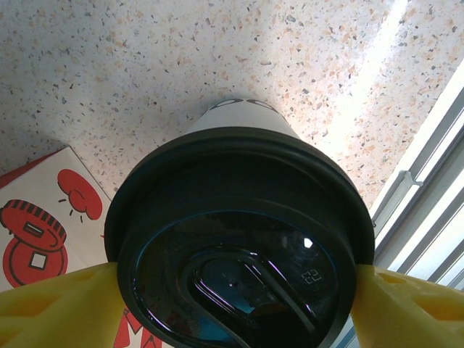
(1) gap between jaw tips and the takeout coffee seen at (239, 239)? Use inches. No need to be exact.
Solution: 1
